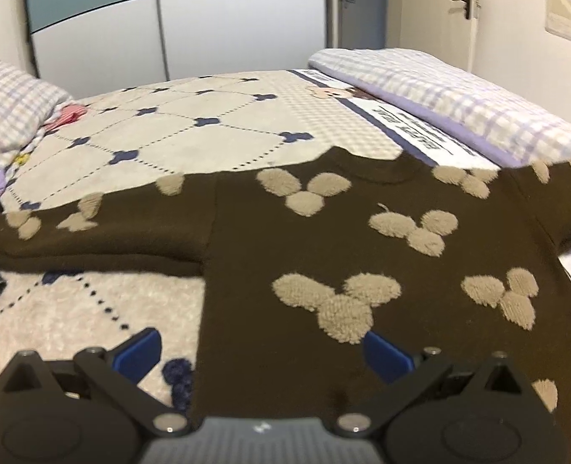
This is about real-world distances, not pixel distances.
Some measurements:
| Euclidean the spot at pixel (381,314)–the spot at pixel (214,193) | 21.2 centimetres. |
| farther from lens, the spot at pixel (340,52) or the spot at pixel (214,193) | The spot at pixel (340,52). |
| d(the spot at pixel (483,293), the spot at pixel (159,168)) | 45.6 centimetres. |
